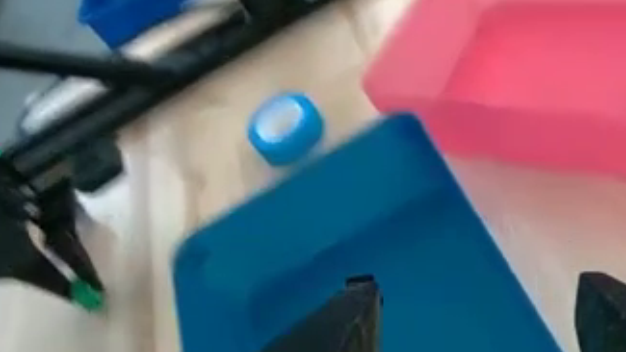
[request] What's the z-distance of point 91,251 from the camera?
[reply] Looks like 607 mm.
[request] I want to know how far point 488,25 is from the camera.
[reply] 517 mm, roughly.
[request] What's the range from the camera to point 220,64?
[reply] Looks like 693 mm.
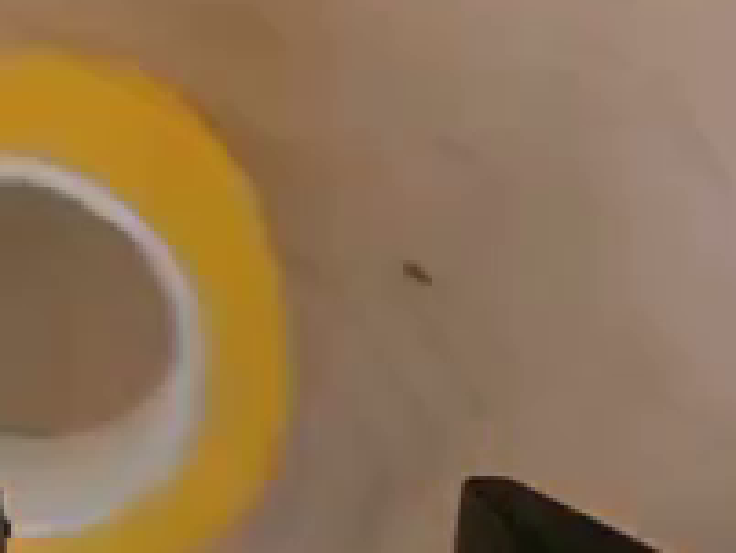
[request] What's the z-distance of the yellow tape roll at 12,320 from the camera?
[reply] Looks like 146 mm.
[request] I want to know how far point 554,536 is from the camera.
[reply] 95 mm, roughly.
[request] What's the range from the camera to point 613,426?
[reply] Looks like 159 mm.
